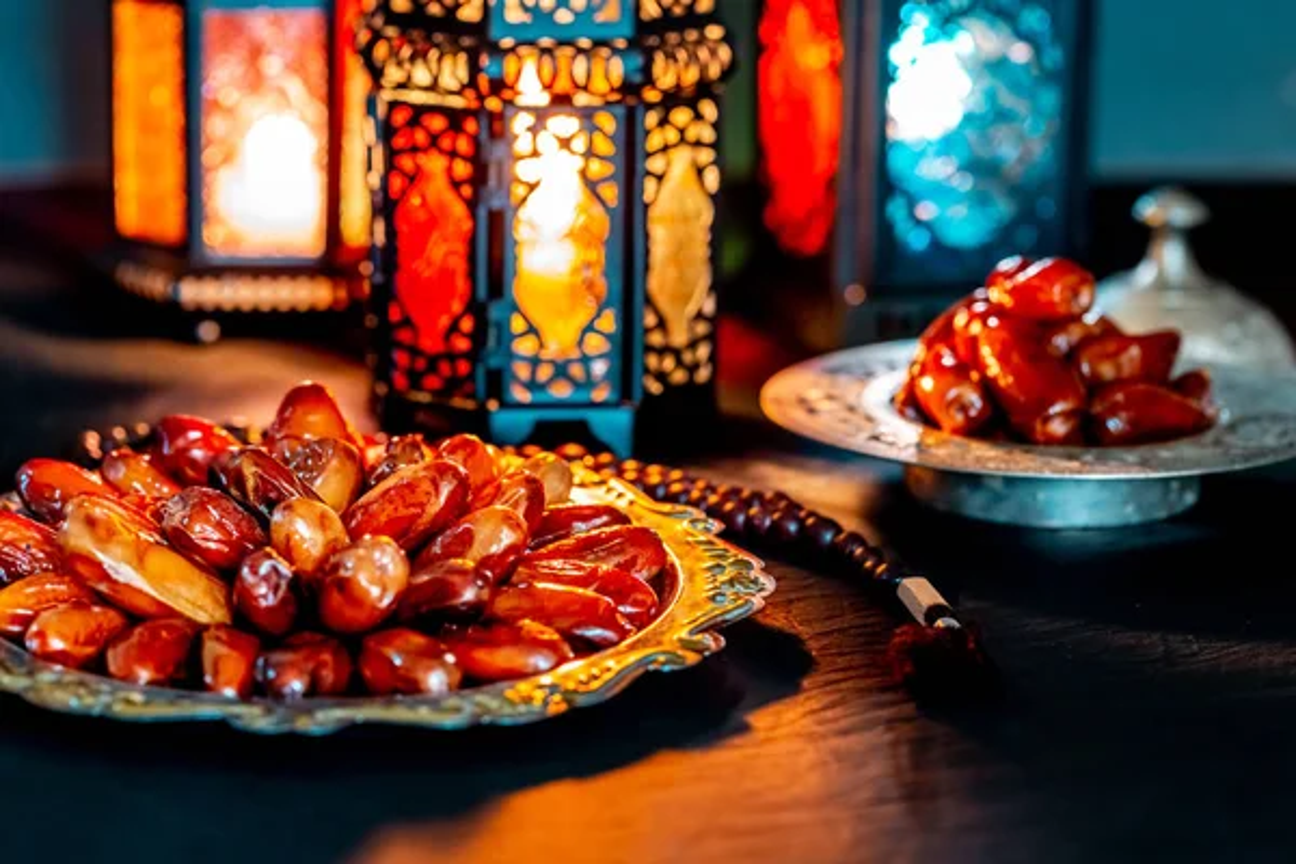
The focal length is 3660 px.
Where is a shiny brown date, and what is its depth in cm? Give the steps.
Pixel: (139, 567)
Edge pixels: (63, 521), (227, 621)
Size in pixels = √((227 - 63)² + (621 - 521)²) = 192 px
Real size ≈ 4.4 cm
Distance = focal length · real size / size in pixels = 3660 · 4.4 / 192 = 83.9 cm
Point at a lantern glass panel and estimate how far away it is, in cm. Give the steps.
Pixel: (564, 253)
Edge pixels: (564, 111), (564, 400)
Size in pixels = 400 - 111 = 289 px
Real size ≈ 8.6 cm
Distance = focal length · real size / size in pixels = 3660 · 8.6 / 289 = 108.9 cm
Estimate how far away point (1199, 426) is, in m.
1.03
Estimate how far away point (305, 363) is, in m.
1.28
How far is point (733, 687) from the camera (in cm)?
87.0
